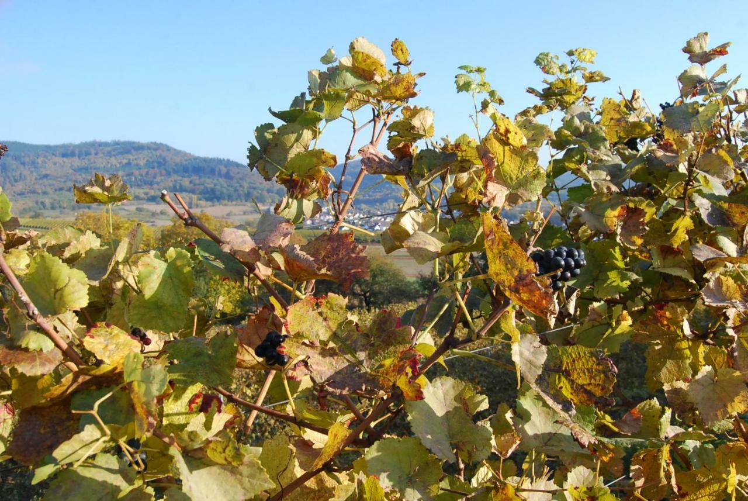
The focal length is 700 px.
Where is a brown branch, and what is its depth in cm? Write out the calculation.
Pixel: (218, 239)
Edges: (162, 192), (288, 305)
Apparent span = √((288 − 162)² + (305 − 192)²) = 169 px
True span ≈ 18.8 cm
Distance from the camera = focal length × true span / apparent span = 700 × 18.8 / 169 = 77.9 cm
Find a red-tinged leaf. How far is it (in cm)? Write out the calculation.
Pixel: (515, 270)
Edges: (483, 216), (547, 317)
Apparent span = √((547 − 483)² + (317 − 216)²) = 120 px
True span ≈ 11.9 cm
Distance from the camera = focal length × true span / apparent span = 700 × 11.9 / 120 = 69.4 cm
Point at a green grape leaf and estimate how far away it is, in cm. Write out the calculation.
Pixel: (450, 420)
Edges: (424, 387), (481, 460)
Apparent span = √((481 − 424)² + (460 − 387)²) = 93 px
True span ≈ 10.6 cm
Distance from the camera = focal length × true span / apparent span = 700 × 10.6 / 93 = 79.8 cm
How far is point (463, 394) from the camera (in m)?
0.83
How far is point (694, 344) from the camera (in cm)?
106.3
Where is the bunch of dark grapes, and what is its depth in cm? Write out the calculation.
Pixel: (560, 264)
Edges: (536, 263), (587, 263)
Apparent span = 587 − 536 = 51 px
True span ≈ 6.6 cm
Distance from the camera = focal length × true span / apparent span = 700 × 6.6 / 51 = 90.6 cm
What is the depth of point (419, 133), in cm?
88.3
